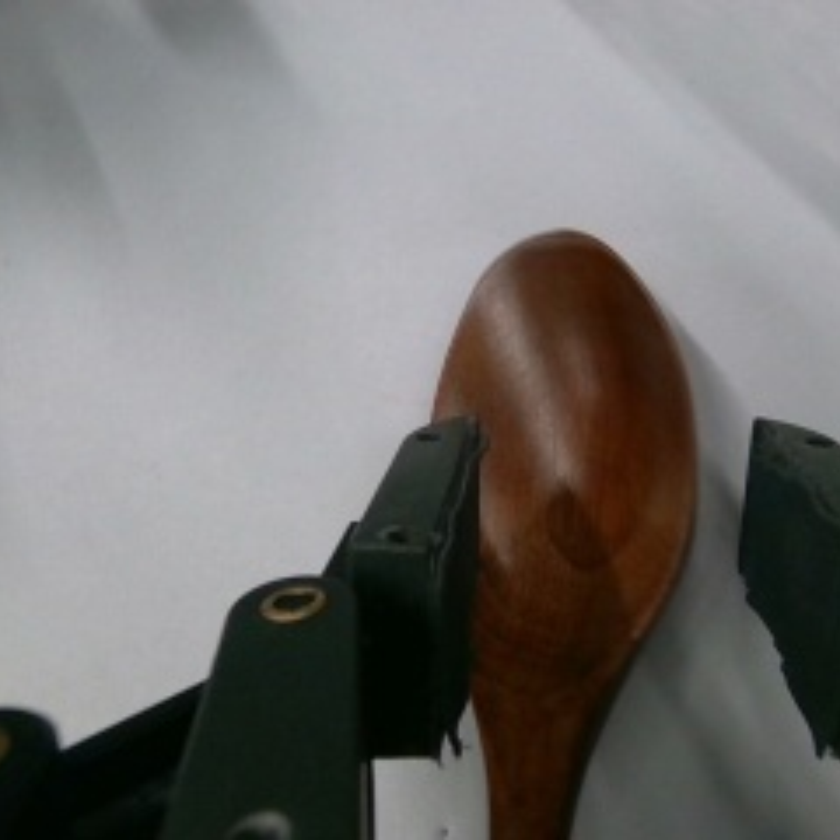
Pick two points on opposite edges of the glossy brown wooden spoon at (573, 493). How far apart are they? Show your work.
Real span ≈ 6.2 cm
Opposite edges: (537, 234), (605, 719)
Apparent span = √((605 - 537)² + (719 - 234)²) = 490 px
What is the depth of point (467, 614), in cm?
7.3
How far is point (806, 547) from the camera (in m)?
0.078
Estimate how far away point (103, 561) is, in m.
0.126
